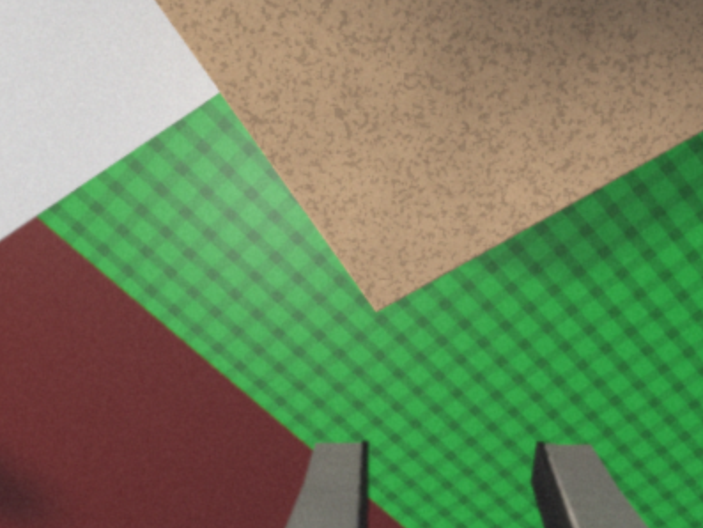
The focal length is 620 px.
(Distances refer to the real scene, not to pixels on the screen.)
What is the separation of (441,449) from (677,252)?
0.132 meters

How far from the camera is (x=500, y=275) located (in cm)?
24.5

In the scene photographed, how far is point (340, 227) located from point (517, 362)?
116 millimetres

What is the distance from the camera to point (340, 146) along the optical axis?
0.179 meters

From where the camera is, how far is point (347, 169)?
182 mm

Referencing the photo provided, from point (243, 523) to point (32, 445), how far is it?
45.9 cm

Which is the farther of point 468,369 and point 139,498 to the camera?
point 139,498

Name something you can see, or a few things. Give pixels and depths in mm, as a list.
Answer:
- box (482, 64): 168 mm

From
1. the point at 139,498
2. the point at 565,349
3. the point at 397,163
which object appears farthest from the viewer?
the point at 139,498

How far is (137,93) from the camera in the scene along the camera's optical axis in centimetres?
22.7

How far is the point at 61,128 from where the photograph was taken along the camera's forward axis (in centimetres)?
23.4

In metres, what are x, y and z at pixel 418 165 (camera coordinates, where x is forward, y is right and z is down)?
(0.180, 0.020, -0.029)

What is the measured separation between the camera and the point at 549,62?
6.54 inches

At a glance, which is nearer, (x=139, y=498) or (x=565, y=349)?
(x=565, y=349)

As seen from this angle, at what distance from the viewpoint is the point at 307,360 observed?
10.51 inches

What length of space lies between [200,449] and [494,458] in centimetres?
109.0

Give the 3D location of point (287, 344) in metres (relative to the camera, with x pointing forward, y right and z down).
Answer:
(0.264, -0.027, 0.034)

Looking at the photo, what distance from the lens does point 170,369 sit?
119.5 centimetres
